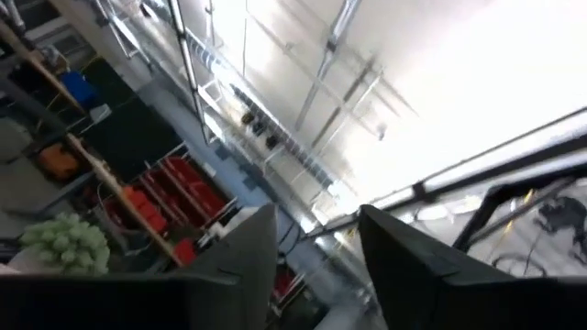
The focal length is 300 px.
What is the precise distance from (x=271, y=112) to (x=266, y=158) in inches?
50.92

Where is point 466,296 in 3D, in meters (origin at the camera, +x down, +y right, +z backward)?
(0.023, 0.030, -0.052)

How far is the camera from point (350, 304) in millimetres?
5098

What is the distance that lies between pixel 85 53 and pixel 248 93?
8.003 feet

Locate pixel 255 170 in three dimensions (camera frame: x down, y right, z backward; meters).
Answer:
(0.035, -0.712, -5.311)

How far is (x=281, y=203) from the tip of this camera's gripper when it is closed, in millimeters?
5204

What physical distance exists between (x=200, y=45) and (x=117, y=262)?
2995mm

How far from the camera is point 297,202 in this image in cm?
511.8

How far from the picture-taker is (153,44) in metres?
4.12

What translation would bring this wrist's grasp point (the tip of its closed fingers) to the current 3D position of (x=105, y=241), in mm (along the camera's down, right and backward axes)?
(134, -406, -503)

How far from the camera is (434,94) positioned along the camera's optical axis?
85.73 inches

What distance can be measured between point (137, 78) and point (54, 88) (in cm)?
134.4

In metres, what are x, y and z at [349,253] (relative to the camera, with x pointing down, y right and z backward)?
(1.481, 0.944, -5.147)

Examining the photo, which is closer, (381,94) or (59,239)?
(59,239)

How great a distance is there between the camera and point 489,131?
2050 mm

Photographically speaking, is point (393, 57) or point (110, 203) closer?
point (393, 57)

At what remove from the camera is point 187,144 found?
16.176ft

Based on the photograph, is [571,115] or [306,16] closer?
[571,115]

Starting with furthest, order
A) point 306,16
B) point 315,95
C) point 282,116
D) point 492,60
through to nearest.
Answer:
point 282,116, point 315,95, point 306,16, point 492,60

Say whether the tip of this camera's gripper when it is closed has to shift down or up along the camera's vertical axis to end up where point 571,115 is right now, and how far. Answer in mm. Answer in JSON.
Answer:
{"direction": "up", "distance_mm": 269}

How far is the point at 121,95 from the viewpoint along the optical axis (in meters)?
4.17

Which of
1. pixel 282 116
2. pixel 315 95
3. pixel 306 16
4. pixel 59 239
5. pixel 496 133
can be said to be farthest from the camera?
pixel 282 116

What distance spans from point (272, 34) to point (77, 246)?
284.5 centimetres

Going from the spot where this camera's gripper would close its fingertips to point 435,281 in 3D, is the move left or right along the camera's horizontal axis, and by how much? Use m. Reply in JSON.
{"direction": "right", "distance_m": 0.018}

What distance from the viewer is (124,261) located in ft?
11.46

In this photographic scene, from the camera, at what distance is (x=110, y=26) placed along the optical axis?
14.088 feet

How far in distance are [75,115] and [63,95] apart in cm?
29.2
